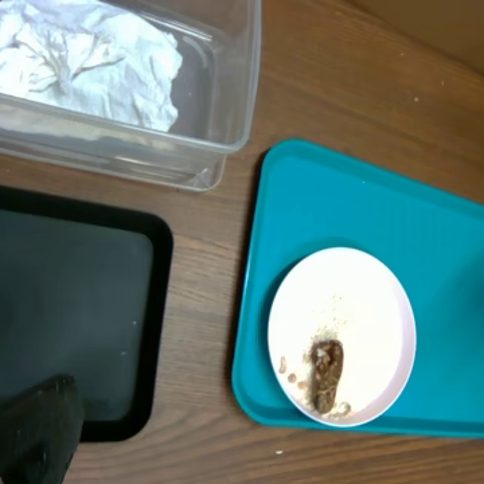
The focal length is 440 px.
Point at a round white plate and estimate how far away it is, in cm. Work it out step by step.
Pixel: (342, 295)
Edges: (342, 248), (342, 426)
Apparent size = 426 − 248 = 178 px
Real size ≈ 18.6 cm
Distance from the camera = focal length × real size / apparent size = 440 × 18.6 / 178 = 46.0 cm
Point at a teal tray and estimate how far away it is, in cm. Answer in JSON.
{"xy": [334, 202], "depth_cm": 51.2}
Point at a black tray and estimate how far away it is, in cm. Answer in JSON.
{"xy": [14, 276], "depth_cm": 35.6}
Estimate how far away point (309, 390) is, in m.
0.441
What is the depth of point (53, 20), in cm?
36.8
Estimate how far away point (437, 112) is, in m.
0.628
